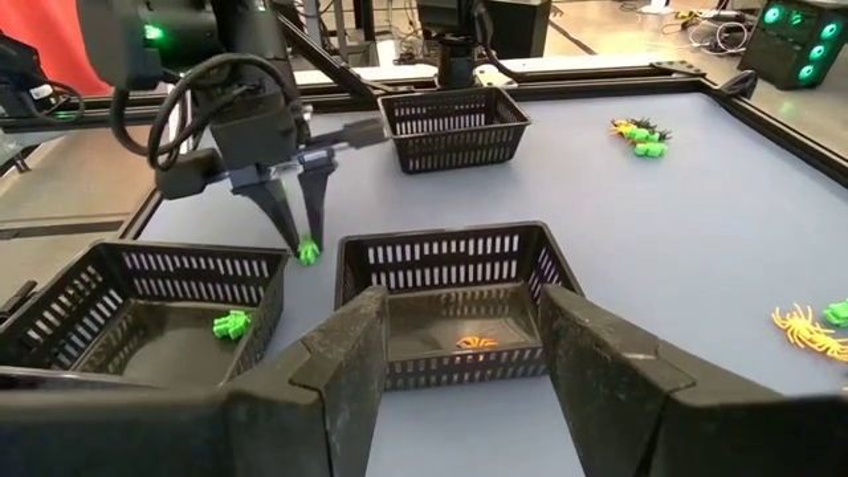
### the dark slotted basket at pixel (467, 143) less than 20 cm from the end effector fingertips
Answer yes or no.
no

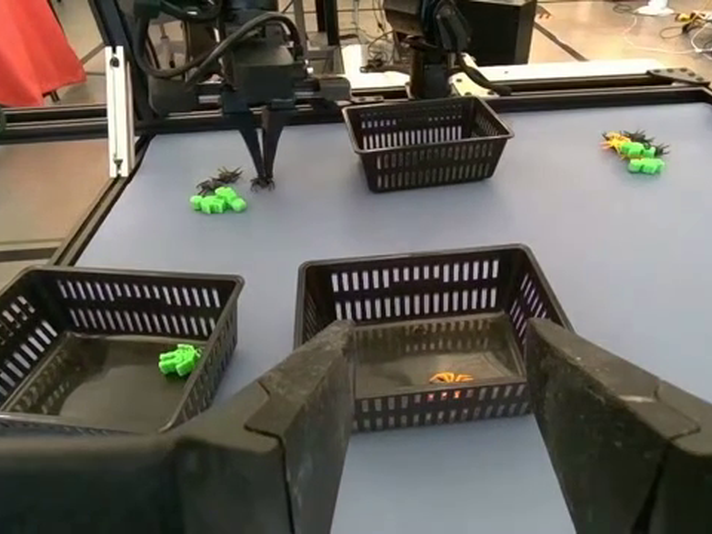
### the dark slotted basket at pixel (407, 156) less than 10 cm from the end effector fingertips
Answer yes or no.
no

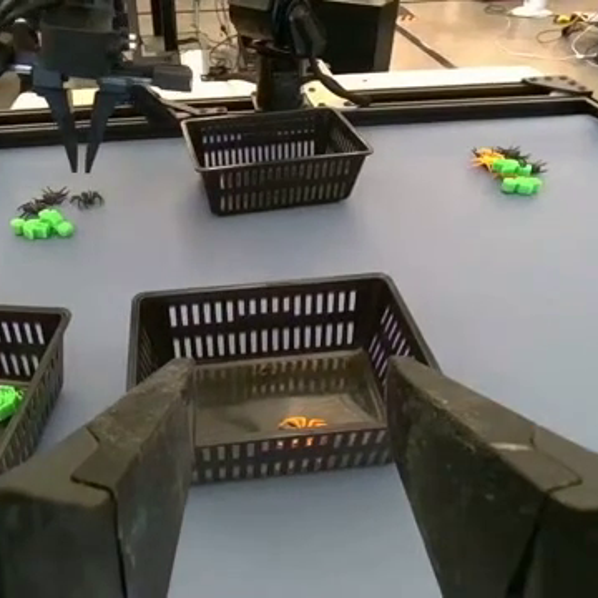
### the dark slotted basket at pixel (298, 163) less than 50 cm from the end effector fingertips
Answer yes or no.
yes

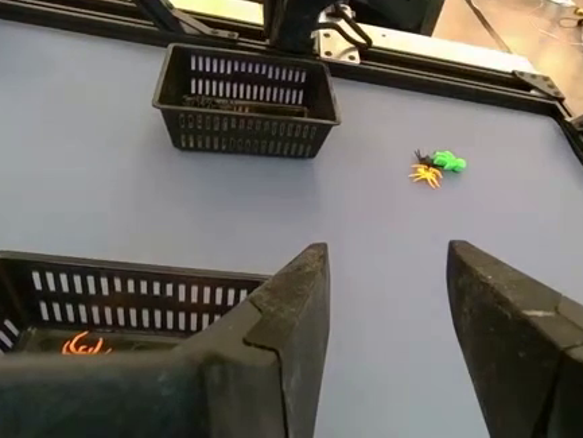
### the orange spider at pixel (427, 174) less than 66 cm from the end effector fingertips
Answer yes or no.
yes

